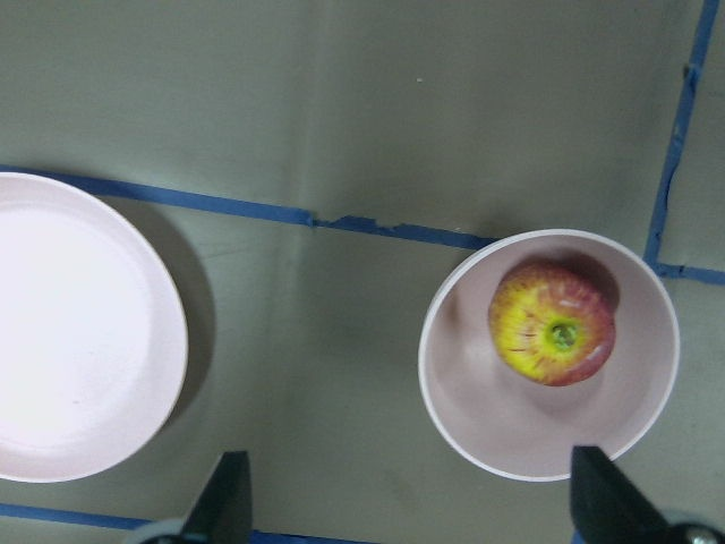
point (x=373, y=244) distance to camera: 34.6 cm
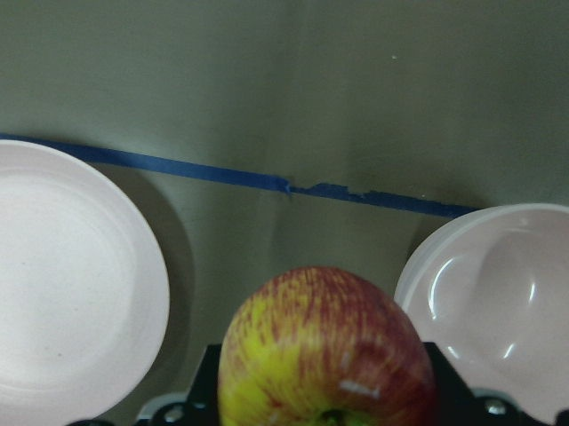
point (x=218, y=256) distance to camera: 29.3 cm
